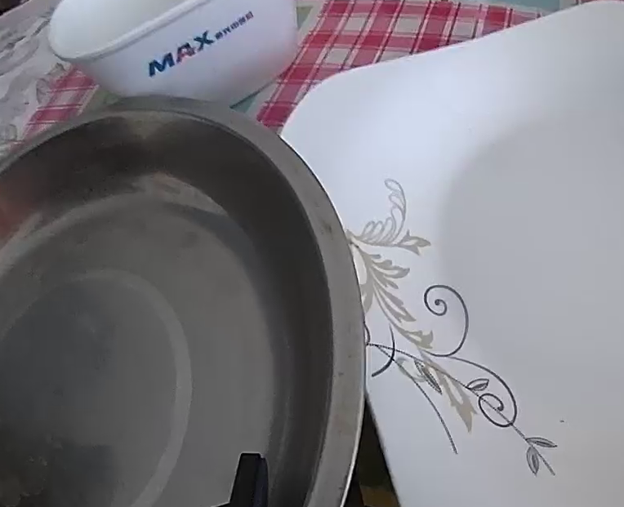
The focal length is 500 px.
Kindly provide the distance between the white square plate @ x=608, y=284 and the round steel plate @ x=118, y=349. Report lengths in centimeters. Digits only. 15.7
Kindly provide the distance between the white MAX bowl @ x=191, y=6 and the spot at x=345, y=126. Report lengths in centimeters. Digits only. 6.9
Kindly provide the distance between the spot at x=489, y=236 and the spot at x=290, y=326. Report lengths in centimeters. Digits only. 6.4
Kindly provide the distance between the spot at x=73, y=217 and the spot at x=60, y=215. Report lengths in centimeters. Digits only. 0.8
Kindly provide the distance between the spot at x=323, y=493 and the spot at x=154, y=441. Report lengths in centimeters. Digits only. 7.1
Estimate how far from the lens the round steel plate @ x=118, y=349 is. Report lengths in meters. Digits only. 0.160
